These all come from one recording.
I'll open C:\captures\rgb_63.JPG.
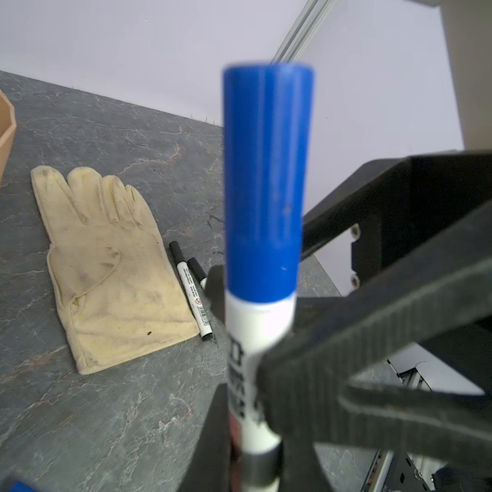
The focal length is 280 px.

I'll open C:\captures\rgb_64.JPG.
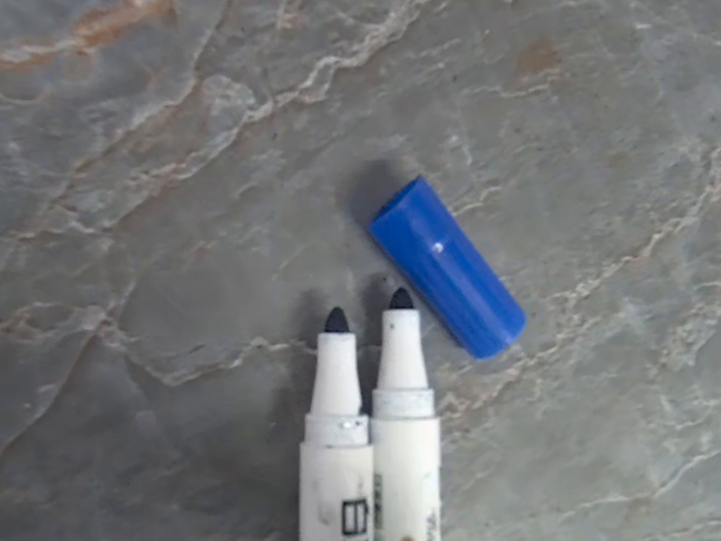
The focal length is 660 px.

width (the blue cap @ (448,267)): 13 mm
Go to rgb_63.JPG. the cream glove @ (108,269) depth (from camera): 314 mm
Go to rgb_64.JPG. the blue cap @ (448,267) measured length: 35 mm
